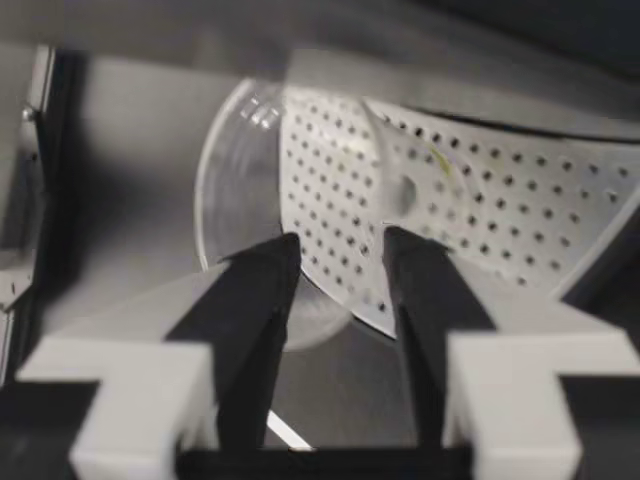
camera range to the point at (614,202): 20.1 centimetres.
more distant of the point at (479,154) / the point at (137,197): The point at (137,197).
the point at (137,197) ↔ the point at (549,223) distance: 33.5 centimetres.
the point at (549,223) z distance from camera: 21.6 centimetres.
